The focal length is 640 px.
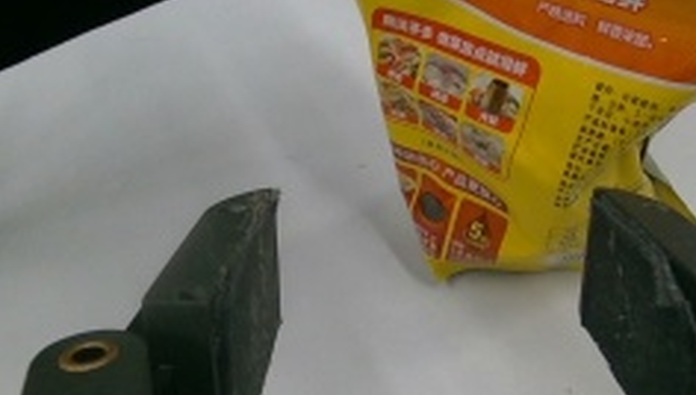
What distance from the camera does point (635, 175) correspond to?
176mm

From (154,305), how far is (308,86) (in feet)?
0.863

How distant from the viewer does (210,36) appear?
374 mm

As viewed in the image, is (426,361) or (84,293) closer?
(426,361)

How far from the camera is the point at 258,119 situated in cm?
31.9

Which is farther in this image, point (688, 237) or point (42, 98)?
point (42, 98)

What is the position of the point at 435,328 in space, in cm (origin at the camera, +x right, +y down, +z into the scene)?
(3.1, 4.6, 22.3)

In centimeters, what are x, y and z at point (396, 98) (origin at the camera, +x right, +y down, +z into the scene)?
(1.5, -2.9, 19.0)

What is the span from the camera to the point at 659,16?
0.448ft

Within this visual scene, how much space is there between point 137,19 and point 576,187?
1.049 feet

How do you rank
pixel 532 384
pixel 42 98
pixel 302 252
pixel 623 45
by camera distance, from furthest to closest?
1. pixel 42 98
2. pixel 302 252
3. pixel 532 384
4. pixel 623 45

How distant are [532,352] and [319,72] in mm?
185

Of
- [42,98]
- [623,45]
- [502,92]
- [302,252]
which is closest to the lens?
[623,45]

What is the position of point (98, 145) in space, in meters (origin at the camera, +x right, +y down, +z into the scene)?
(-0.125, -0.026, 0.330)

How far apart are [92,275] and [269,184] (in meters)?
0.084

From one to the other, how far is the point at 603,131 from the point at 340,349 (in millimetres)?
119

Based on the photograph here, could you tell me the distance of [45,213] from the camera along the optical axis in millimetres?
308

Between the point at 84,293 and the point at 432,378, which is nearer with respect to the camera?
the point at 432,378

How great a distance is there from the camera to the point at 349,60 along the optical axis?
33.3cm

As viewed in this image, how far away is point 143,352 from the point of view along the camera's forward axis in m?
0.068

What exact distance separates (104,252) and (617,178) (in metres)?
0.213

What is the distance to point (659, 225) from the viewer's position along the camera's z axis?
8.6 cm

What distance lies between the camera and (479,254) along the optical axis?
0.669 feet
